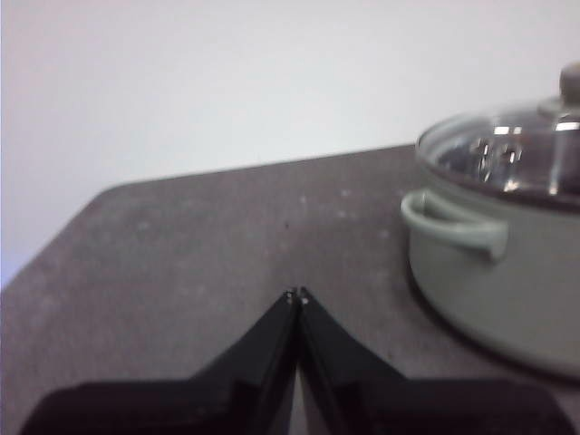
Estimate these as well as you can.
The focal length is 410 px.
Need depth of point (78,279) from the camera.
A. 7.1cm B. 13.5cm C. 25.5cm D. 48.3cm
D
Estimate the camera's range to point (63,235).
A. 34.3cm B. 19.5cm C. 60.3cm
C
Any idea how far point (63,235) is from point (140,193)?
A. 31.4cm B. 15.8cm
B
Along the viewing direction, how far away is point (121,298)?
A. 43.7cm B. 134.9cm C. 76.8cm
A
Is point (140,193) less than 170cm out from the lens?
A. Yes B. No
A
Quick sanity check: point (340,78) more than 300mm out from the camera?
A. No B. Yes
B
